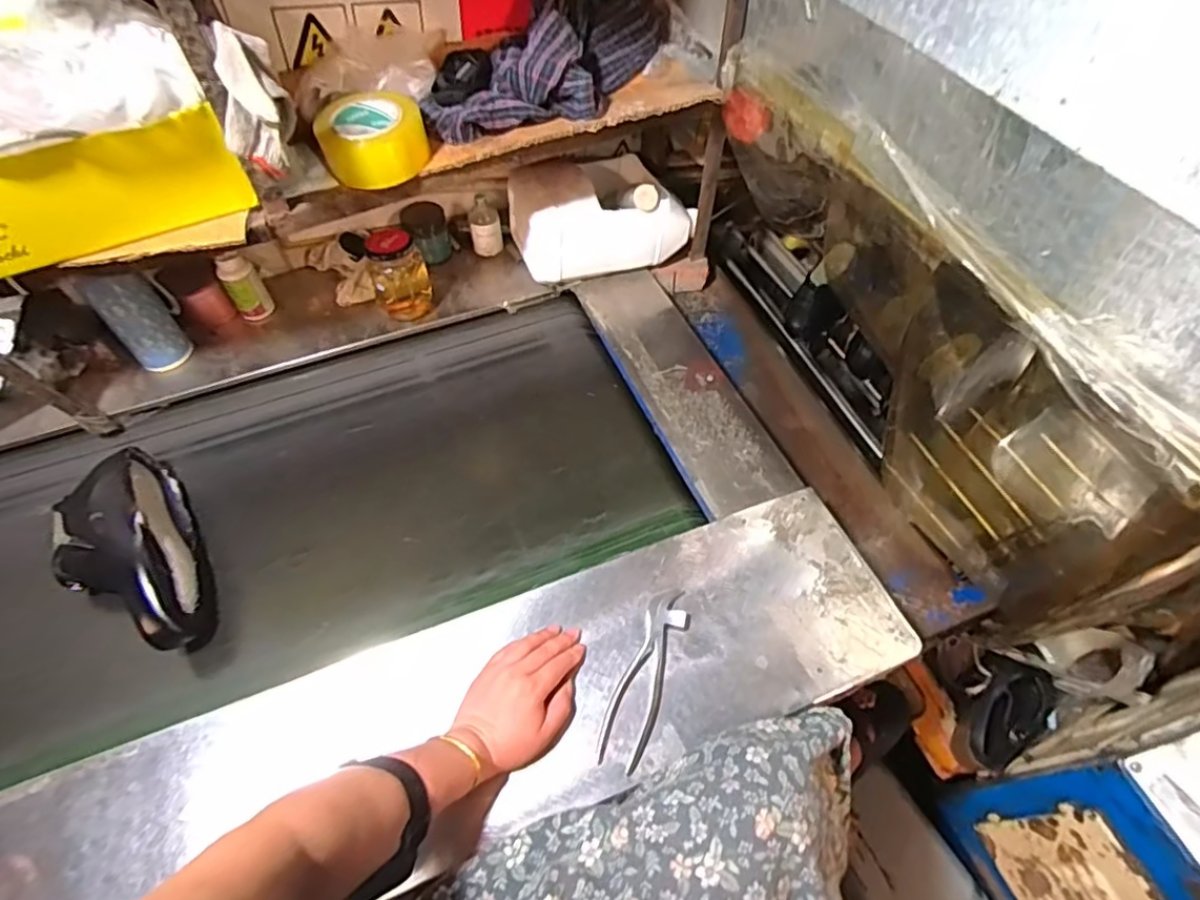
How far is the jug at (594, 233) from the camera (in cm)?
101.6
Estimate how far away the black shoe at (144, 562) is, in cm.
70.7
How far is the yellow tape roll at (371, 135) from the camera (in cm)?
74.5
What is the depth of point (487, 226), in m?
1.015
